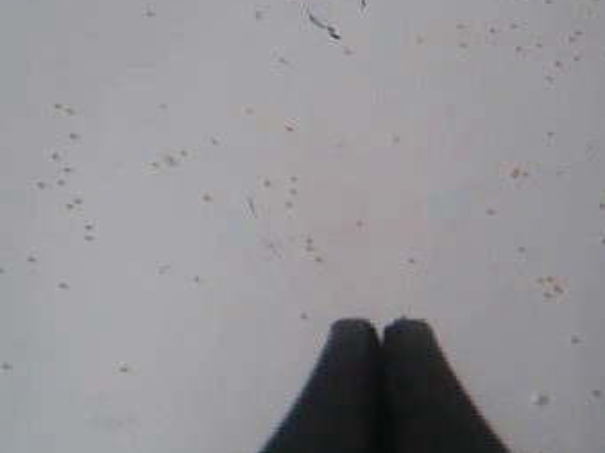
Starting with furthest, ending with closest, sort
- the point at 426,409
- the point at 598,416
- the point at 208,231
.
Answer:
1. the point at 208,231
2. the point at 598,416
3. the point at 426,409

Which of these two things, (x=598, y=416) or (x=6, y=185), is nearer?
(x=598, y=416)

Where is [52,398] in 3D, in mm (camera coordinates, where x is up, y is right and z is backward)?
(-55, -80, -298)

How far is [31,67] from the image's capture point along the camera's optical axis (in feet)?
1.052

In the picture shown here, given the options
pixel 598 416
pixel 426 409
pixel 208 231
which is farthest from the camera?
pixel 208 231

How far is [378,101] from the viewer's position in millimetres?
306

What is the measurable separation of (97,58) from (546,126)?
0.529ft

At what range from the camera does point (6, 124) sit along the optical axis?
317 mm

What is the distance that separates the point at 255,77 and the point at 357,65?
0.037 m

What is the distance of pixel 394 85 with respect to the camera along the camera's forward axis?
30.6 centimetres

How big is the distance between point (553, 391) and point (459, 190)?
7.1 centimetres

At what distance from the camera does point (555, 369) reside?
28.3cm

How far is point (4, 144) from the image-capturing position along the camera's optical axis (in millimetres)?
316

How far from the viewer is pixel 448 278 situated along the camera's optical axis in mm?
292

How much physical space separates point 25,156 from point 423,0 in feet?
0.493

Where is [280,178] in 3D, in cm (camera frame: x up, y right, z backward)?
(1.7, -0.8, -30.4)

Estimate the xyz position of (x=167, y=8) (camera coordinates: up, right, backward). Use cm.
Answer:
(8.0, -4.9, -32.0)

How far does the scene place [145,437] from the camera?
0.961ft

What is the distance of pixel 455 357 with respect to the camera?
0.287 m

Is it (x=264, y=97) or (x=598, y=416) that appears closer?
(x=598, y=416)

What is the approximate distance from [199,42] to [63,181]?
68 mm
